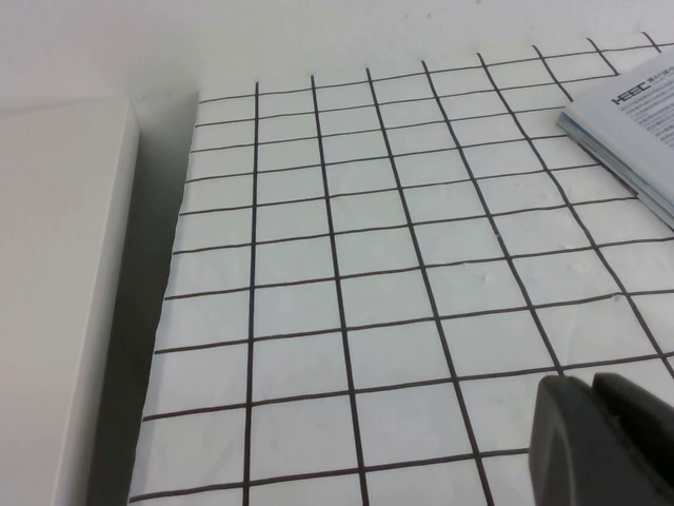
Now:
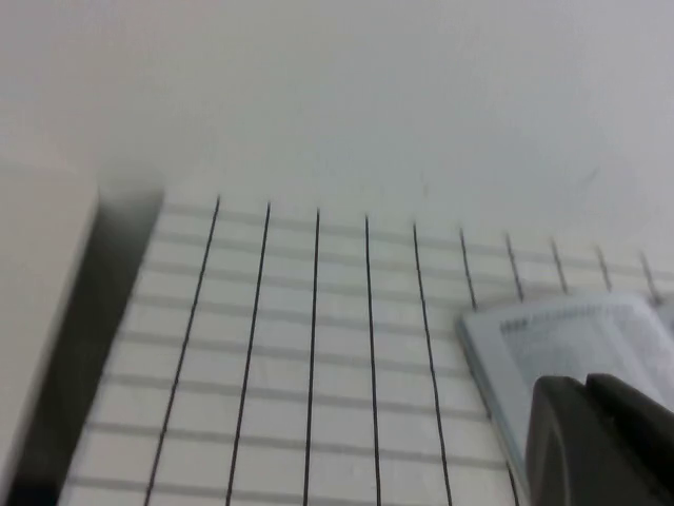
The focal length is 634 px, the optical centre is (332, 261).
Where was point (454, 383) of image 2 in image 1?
[577, 173]
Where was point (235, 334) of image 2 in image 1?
[307, 188]
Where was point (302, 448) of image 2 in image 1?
[416, 268]
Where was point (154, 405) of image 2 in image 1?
[235, 264]
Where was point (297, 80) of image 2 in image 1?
out of view
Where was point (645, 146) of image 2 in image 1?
out of view
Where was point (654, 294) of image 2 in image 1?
out of view
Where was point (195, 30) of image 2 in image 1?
out of view
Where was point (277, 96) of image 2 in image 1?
out of view
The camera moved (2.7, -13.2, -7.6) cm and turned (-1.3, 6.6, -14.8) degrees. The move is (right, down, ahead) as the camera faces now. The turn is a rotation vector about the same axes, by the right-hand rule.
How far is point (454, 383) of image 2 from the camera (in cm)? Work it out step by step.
In image 1: (577, 173)
Lens distortion: small
Corrected for the turn = (577, 173) rotated by (1.3, -6.6, 14.8) degrees = (513, 216)
Shift in y = 216 - 383 = -167 px
Pixels from centre = 216 - 261 = -45 px
Depth = (focal length · move down - pixels from centre · move ahead) / shift = (634 · (-13.2) - (-45) · (-7.6)) / (-167) = (-8368.8 - 342) / (-167) = -8710.8 / (-167) = 52.2 cm
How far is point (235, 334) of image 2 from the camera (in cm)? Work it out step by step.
In image 1: (307, 188)
Lens distortion: small
Corrected for the turn = (307, 188) rotated by (1.3, -6.6, 14.8) degrees = (256, 159)
Shift in y = 159 - 334 = -175 px
Pixels from centre = 159 - 261 = -102 px
Depth = (focal length · move down - pixels from centre · move ahead) / shift = (634 · (-13.2) - (-102) · (-7.6)) / (-175) = (-8368.8 - 775.2) / (-175) = -9144 / (-175) = 52.3 cm
